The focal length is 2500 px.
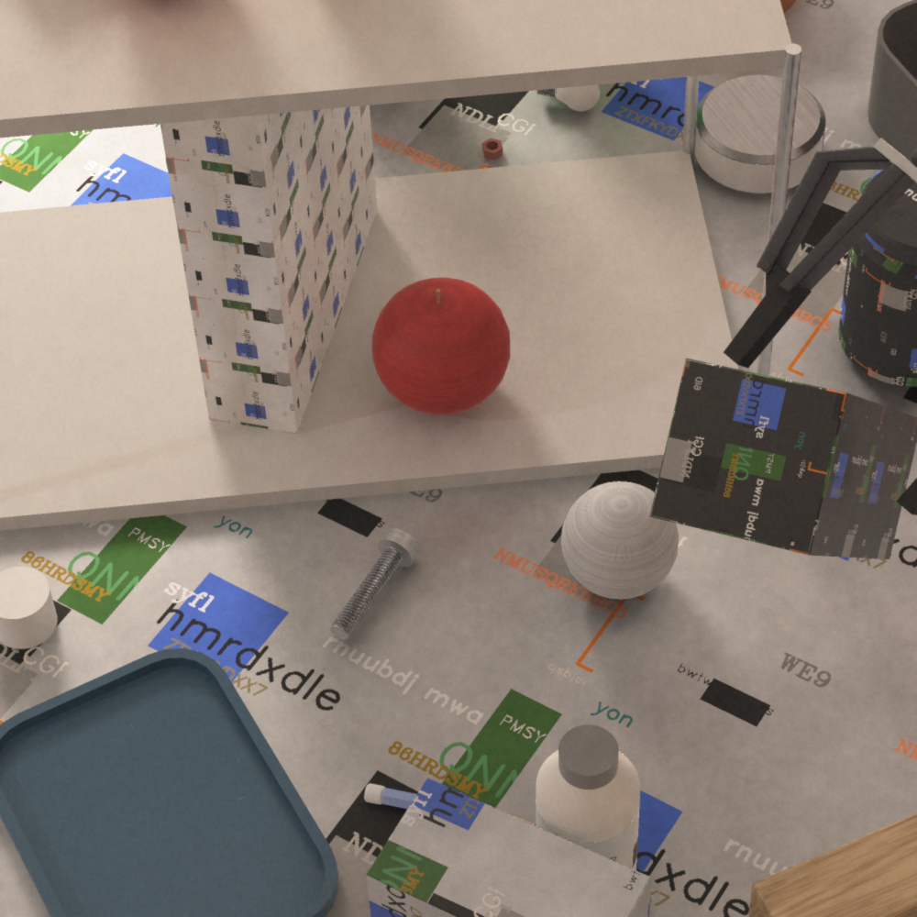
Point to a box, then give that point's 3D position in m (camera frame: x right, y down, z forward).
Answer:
(270, 249), at (-0.104, -0.116, 1.386)

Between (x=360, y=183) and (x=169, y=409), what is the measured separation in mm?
188

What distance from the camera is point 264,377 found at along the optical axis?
4.832ft

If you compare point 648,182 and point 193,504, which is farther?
point 648,182

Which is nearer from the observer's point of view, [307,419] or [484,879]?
[484,879]

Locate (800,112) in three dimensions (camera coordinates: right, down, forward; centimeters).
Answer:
(22.4, -22.7, 164.0)

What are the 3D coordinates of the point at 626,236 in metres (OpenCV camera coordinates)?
(0.108, -0.143, 1.605)

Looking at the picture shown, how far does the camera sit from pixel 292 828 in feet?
4.41

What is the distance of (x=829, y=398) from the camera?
109.7cm

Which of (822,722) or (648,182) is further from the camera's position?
(648,182)

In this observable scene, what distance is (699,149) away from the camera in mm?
1647

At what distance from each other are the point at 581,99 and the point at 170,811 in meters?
0.59

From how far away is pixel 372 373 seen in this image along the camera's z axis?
1.54 meters

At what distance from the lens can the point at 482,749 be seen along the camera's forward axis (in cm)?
137.5

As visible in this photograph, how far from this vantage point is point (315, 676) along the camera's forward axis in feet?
4.62

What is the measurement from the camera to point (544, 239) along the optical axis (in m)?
1.60

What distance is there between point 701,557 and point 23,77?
1.576ft

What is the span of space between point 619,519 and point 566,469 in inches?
4.17

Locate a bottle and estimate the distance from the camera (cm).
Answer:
(591, 794), 124.6 cm
